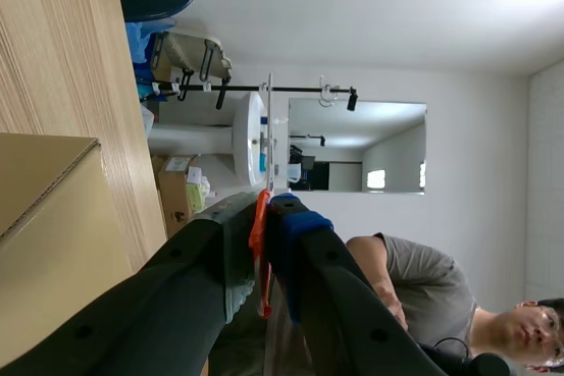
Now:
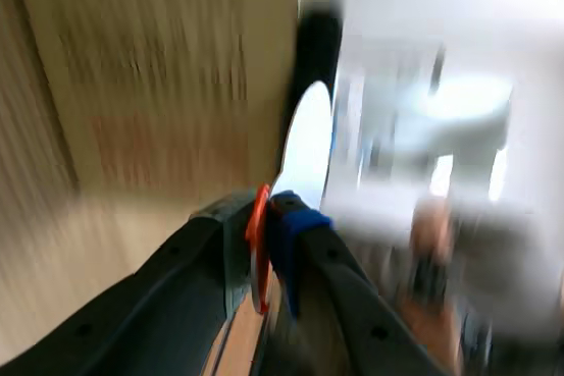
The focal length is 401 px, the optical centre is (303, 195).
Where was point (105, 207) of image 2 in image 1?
out of view
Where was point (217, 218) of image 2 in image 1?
on the gripper
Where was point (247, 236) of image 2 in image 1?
on the gripper
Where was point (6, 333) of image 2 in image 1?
out of view
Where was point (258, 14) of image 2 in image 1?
out of view
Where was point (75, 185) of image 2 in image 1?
out of view
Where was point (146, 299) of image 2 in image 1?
on the gripper
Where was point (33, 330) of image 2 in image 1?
out of view
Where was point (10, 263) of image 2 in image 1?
out of view
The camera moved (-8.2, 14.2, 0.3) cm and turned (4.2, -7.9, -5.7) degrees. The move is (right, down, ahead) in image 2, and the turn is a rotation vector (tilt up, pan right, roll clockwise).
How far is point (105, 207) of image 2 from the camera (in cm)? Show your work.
In image 1: out of view, so can't triangulate
Depth ≈ 21.1 cm
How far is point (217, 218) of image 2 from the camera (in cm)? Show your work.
In image 1: it moves with the camera, so can't triangulate
Depth ≈ 9.5 cm
